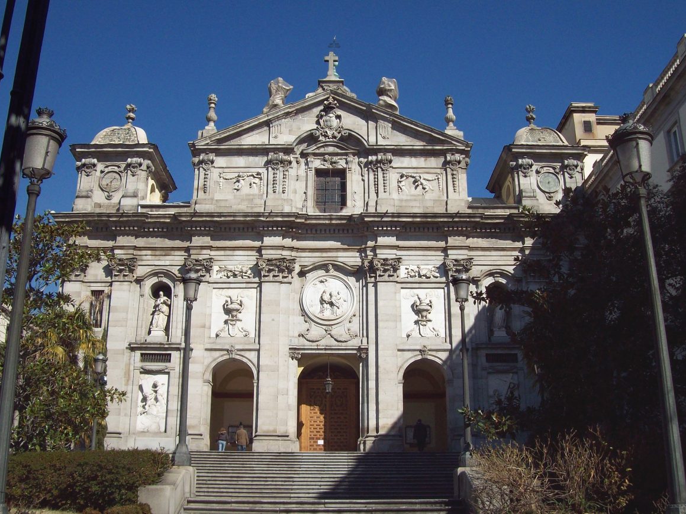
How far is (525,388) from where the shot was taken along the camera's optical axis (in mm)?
30209

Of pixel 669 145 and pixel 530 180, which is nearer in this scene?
pixel 669 145

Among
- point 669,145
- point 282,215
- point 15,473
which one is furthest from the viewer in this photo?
point 282,215

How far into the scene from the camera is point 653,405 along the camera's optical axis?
61.5ft

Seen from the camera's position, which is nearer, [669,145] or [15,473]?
[15,473]

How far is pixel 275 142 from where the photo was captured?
109ft

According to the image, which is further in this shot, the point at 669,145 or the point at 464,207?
the point at 464,207

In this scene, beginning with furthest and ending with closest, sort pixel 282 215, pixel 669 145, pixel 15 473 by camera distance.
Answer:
pixel 282 215, pixel 669 145, pixel 15 473

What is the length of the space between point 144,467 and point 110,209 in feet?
52.9

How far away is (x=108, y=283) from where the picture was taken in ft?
104

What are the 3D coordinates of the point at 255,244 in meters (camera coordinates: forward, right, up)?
(31.94, -3.86, 0.55)

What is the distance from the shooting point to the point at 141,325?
3098 centimetres

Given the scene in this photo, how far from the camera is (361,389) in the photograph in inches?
1182

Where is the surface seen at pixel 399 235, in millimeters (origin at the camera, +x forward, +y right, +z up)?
(32007, 2504, 966)

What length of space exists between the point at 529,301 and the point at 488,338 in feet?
34.7

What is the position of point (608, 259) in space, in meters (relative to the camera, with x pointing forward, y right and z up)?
(20.15, 7.35, -0.07)

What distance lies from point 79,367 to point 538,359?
15.2 metres

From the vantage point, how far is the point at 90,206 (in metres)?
32.5

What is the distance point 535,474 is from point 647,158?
7.75m

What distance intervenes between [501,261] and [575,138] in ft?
49.1

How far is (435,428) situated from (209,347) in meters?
10.7

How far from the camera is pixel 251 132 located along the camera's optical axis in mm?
33644

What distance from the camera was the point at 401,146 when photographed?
3307 cm
